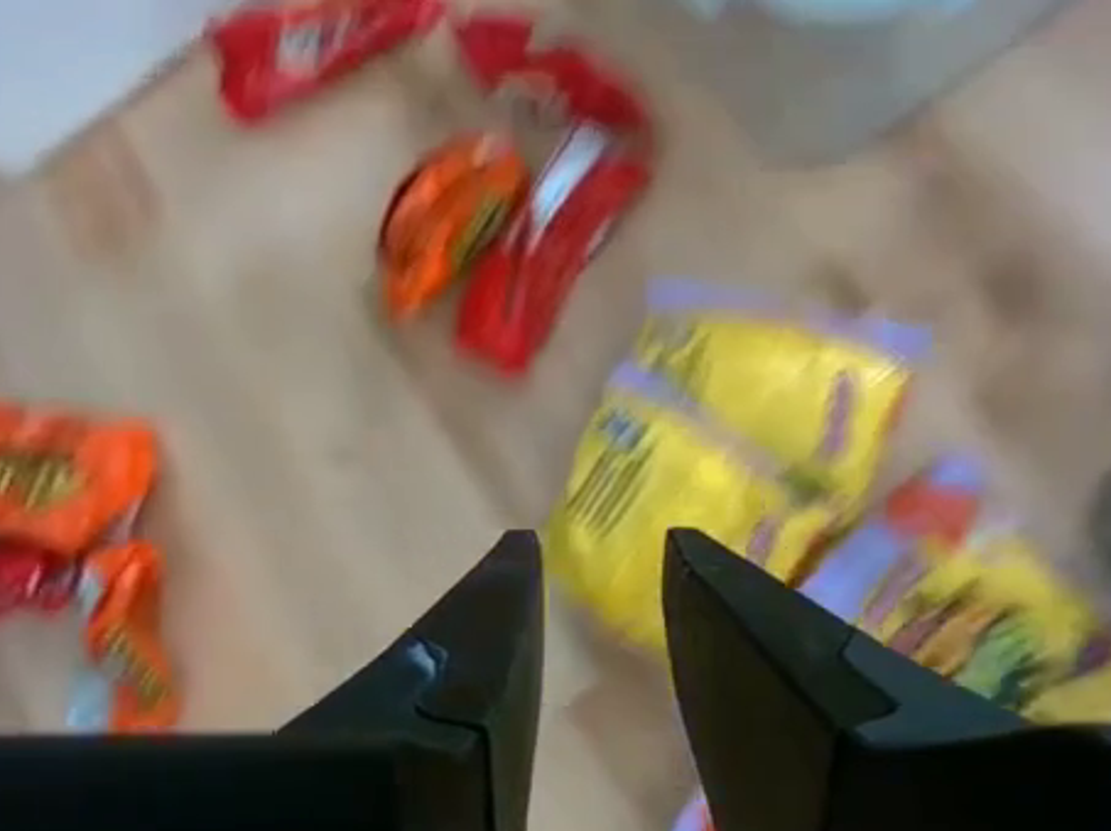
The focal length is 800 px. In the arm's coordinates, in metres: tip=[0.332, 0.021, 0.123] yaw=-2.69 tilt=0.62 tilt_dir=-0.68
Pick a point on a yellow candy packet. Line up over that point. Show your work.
Yellow candy packet: pixel (790, 371)
Spot straight below the gripper: (715, 585)
Error right in the image ~ 0.024 m
Error up in the image ~ 0.058 m
Image right, in the arm's axes = (cos(yaw), sin(yaw)) = (cos(-2.69), sin(-2.69)) = (-0.900, -0.436)
Image up, in the arm's axes = (-sin(yaw), cos(yaw)) = (0.436, -0.900)
Move = error right * image right + error up * image up = 0.024 * (-0.900, -0.436) + 0.058 * (0.436, -0.900) = (0.004, -0.063) m
Goal = tip + move = (0.332, 0.021) + (0.004, -0.063) = (0.336, -0.042) m
Distance to move = sqrt(0.004**2 + (-0.063)**2) = 0.063 m
Lined up before the move (within 0.02 m)? 0.063 >= 0.02, so no
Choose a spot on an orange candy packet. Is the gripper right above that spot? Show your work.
Orange candy packet: pixel (55, 466)
Spot straight below the gripper: (715, 585)
Error right in the image ~ -0.216 m
Error up in the image ~ 0.038 m
Image right, in the arm's axes = (cos(yaw), sin(yaw)) = (cos(-2.69), sin(-2.69)) = (-0.900, -0.436)
Image up, in the arm's axes = (-sin(yaw), cos(yaw)) = (0.436, -0.900)
Move = error right * image right + error up * image up = -0.216 * (-0.900, -0.436) + 0.038 * (0.436, -0.900) = (0.211, 0.060) m
Goal = tip + move = (0.332, 0.021) + (0.211, 0.060) = (0.543, 0.081) m
Distance to move = sqrt(0.211**2 + 0.060**2) = 0.219 m
Lined up (within 0.02 m)? 0.219 >= 0.02, so no
